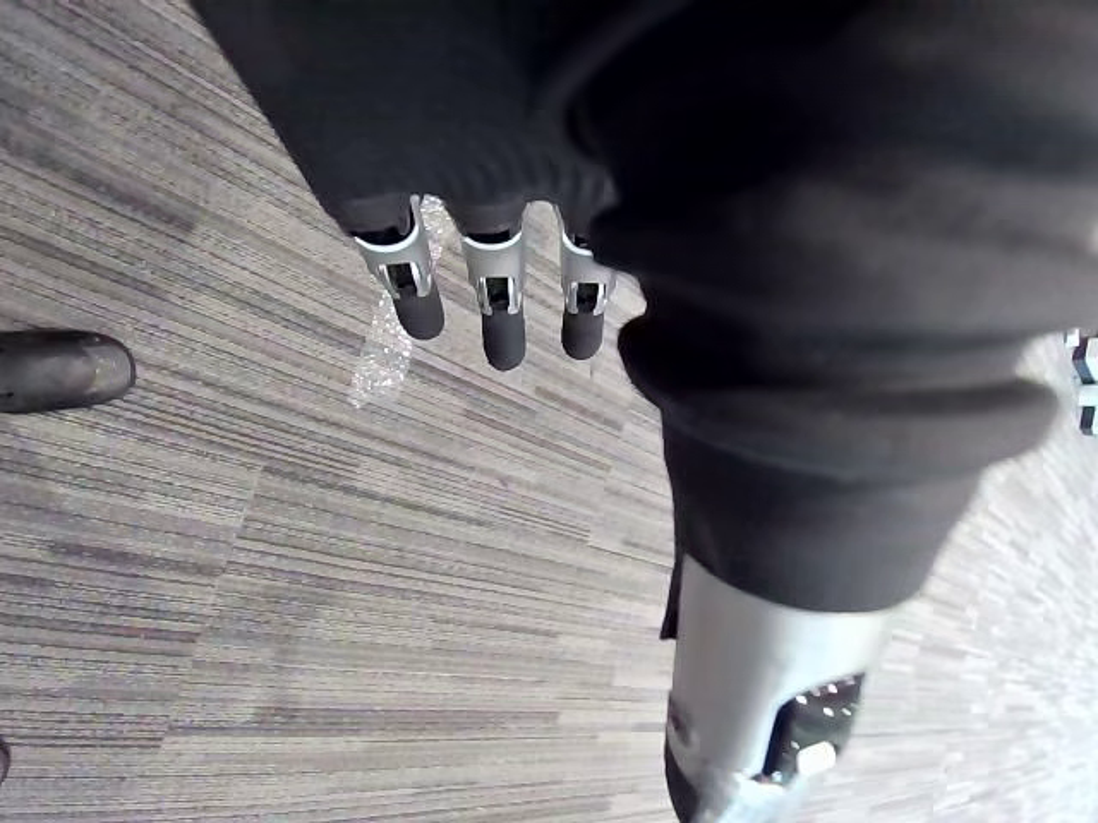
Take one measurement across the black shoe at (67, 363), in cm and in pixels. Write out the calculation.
True size ≈ 6.2 cm
Opposite edges: (67, 331), (67, 407)
Apparent size = 407 - 331 = 76 px
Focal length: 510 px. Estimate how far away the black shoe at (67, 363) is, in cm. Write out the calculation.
Distance from the camera = focal length · true size / apparent size = 510 · 6.2 / 76 = 41.6 cm
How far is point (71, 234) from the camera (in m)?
0.42
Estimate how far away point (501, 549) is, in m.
0.69
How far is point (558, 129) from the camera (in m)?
0.07
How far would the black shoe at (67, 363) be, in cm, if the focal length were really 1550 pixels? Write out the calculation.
Distance from the camera = focal length · true size / apparent size = 1550 · 6.2 / 76 = 126.4 cm
